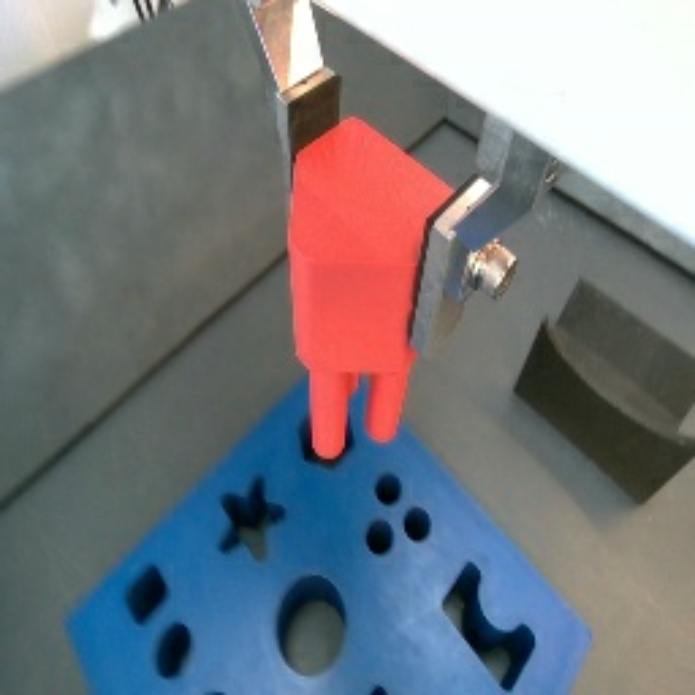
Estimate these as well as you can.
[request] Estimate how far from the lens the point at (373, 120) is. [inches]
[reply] 20.6in
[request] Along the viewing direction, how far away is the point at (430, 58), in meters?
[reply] 0.086m
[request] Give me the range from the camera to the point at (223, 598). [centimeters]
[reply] 26.5cm
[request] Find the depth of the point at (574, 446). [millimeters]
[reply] 365mm
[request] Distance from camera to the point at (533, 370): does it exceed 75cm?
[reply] no
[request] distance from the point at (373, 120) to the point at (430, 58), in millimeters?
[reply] 468mm
